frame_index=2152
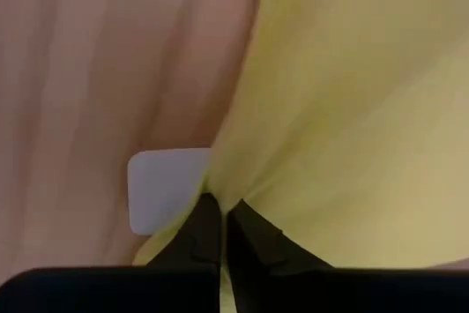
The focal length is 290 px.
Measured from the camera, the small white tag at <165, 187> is 10 cm away.
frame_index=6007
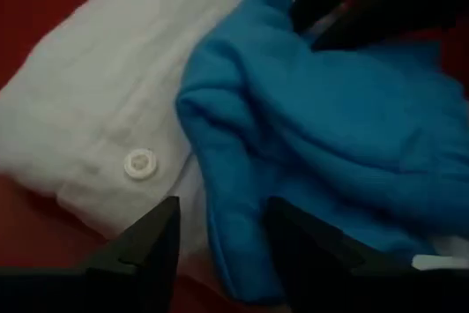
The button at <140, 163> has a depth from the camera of 12 cm.
